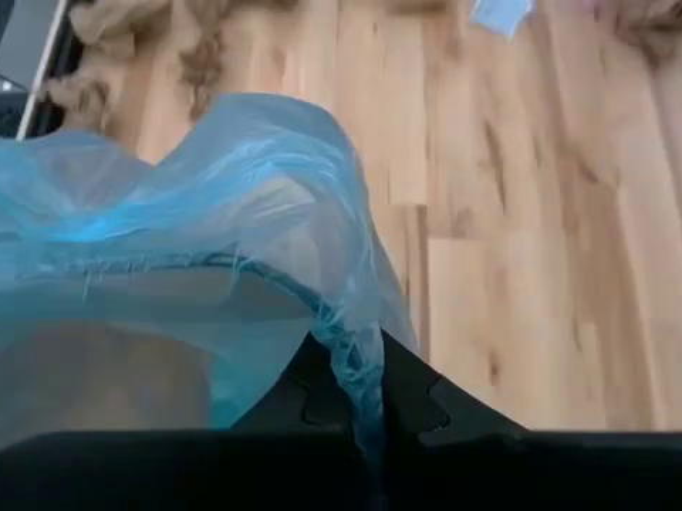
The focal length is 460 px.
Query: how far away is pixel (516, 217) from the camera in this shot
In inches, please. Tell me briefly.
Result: The camera is 16.6 in from pixel (516, 217).
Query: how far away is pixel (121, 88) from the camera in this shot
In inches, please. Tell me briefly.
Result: The camera is 18.2 in from pixel (121, 88).
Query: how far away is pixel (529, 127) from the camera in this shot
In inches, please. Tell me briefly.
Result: The camera is 17.9 in from pixel (529, 127).
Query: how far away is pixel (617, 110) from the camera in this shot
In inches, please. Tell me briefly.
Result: The camera is 18.3 in from pixel (617, 110).
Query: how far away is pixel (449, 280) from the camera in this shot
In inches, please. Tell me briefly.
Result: The camera is 15.7 in from pixel (449, 280).
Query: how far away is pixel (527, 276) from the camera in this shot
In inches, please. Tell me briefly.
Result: The camera is 15.9 in from pixel (527, 276).
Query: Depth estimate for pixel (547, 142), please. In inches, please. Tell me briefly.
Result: Its depth is about 17.7 in.
